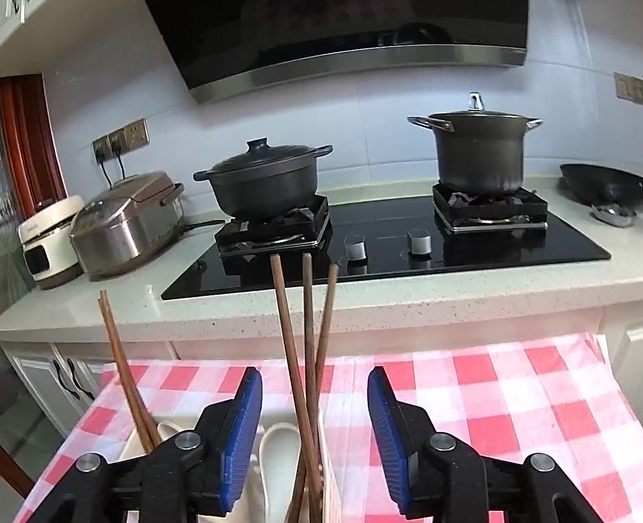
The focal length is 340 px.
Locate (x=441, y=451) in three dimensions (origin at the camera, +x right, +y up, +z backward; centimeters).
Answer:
(3.0, -4.7, -7.1)

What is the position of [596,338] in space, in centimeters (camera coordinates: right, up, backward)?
(44.2, -10.8, -39.9)

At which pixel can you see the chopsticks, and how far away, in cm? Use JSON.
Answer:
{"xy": [312, 372], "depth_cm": 20.1}

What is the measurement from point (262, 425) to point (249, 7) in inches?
32.49

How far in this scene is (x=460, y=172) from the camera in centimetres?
59.7

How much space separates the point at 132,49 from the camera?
0.840 metres

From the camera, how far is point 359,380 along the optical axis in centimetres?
43.3

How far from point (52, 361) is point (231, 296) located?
57.7 cm

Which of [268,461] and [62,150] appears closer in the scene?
[268,461]

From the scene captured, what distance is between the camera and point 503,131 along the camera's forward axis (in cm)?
52.0

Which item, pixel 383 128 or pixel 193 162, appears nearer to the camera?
pixel 383 128

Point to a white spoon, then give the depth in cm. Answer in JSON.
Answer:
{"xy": [278, 460], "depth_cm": 21.3}

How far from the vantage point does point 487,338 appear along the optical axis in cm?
43.6

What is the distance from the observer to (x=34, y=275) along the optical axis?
2.545ft

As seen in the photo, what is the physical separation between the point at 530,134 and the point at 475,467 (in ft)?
3.476

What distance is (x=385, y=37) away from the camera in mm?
682

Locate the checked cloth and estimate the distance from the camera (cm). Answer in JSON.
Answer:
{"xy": [503, 416], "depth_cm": 32.3}

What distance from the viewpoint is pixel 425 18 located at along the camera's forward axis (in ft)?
2.056

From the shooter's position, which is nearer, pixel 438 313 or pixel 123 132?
pixel 438 313

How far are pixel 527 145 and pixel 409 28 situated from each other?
19.29 inches
